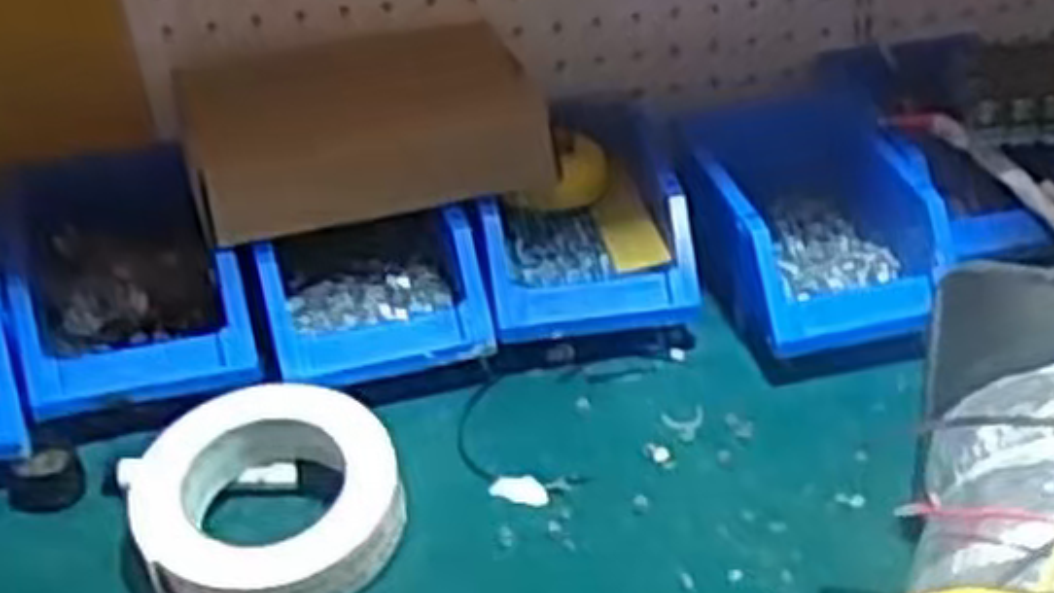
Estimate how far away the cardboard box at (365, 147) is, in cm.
83.8
